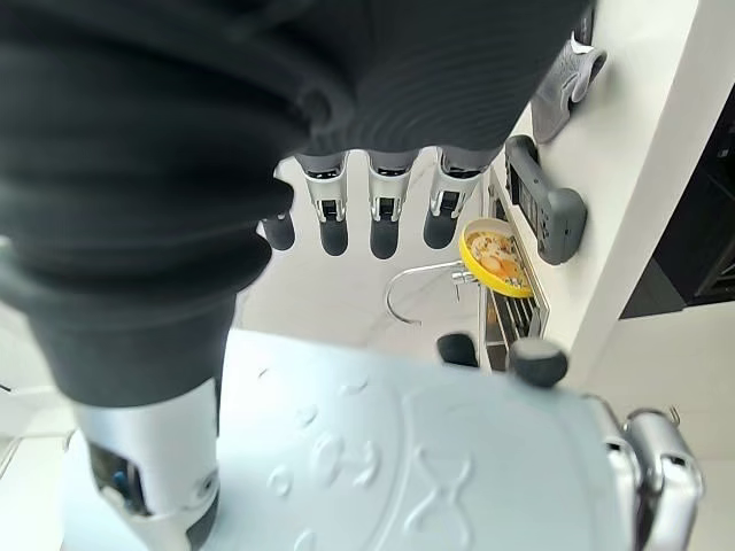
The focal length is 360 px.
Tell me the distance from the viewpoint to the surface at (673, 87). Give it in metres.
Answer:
The surface at (673, 87) sits about 0.213 metres away.
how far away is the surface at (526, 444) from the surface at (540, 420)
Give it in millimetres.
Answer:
About 12 millimetres, straight-line.
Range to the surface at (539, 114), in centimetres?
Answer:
About 39.9 centimetres.
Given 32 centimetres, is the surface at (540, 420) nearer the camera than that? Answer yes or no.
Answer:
Yes
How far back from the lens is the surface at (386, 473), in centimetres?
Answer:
The surface at (386, 473) sits about 11.6 centimetres away.
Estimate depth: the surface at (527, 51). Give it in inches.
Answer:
It's 2.6 inches away.
